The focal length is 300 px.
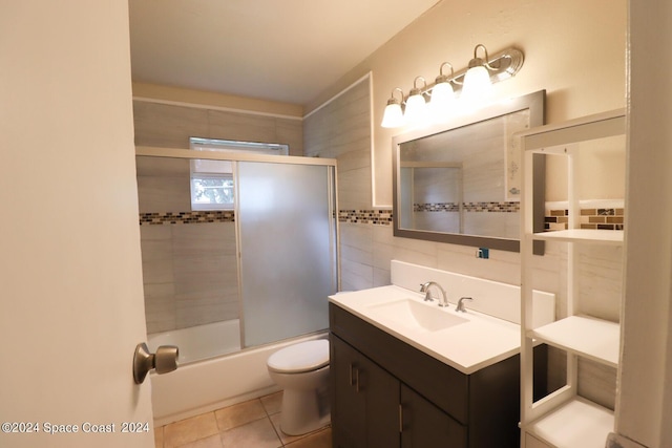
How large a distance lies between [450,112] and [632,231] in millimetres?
1447

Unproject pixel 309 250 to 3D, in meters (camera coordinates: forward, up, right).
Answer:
(2.48, -0.22, -0.22)

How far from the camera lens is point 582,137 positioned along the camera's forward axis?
79 cm

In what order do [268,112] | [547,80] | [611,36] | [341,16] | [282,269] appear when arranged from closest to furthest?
[611,36] < [547,80] < [341,16] < [282,269] < [268,112]

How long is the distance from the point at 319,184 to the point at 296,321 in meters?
1.16

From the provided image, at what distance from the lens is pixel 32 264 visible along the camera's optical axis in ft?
0.99

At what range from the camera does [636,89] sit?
0.78ft

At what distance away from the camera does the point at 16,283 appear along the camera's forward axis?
281mm

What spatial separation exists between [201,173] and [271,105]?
3.18 feet

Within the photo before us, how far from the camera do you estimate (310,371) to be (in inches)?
70.3

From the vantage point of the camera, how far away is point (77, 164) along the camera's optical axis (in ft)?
1.29

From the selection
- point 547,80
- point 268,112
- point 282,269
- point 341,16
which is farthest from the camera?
point 268,112

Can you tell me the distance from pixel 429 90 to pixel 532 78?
514 millimetres

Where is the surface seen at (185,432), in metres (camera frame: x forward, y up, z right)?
(1.86, -1.31, -0.95)

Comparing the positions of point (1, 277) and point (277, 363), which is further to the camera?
point (277, 363)

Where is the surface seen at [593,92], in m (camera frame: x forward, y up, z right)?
(1.01, 0.44, 0.87)

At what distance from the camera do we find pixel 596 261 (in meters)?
1.01

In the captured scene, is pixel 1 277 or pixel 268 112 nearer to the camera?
pixel 1 277

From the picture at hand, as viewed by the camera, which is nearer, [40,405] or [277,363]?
[40,405]

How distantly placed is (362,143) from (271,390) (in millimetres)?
1989

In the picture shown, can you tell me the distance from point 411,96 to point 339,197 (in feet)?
3.62

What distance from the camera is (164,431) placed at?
1873 millimetres

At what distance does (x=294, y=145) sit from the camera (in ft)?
10.2
